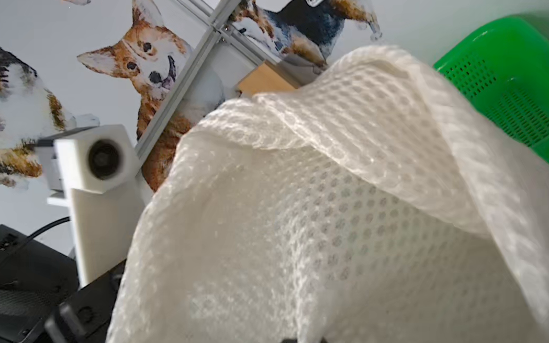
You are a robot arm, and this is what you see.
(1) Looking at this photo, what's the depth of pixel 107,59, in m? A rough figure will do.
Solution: About 0.76 m.
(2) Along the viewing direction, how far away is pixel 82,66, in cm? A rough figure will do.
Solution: Approximately 74 cm.
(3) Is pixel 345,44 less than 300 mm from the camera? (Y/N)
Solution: N
